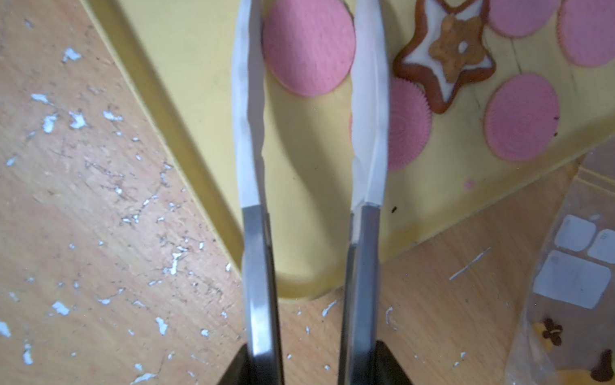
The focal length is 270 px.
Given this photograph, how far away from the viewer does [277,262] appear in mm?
147

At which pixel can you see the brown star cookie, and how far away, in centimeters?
(447, 48), 12.5 centimeters

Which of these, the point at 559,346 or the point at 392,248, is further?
the point at 559,346

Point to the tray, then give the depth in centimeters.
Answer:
(185, 44), 12.3 centimeters

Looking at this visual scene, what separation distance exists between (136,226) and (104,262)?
2.4 cm

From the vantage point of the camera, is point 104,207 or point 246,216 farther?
point 104,207

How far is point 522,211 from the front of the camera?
0.539 feet

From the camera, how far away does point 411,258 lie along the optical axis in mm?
160

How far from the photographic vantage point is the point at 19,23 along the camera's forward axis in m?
0.115

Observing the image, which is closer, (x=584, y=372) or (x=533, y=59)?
(x=533, y=59)

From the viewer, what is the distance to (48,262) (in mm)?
133

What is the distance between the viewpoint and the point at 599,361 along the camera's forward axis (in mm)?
193

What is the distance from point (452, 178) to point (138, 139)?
16.2 centimetres

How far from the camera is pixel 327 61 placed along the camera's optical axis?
0.132m

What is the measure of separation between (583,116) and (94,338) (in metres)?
0.293

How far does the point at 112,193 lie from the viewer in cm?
13.1

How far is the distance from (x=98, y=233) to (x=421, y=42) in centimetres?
17.6

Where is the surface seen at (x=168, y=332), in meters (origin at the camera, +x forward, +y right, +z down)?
(0.147, -0.076, 0.072)

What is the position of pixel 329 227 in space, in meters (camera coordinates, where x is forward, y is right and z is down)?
(0.147, 0.012, 0.018)
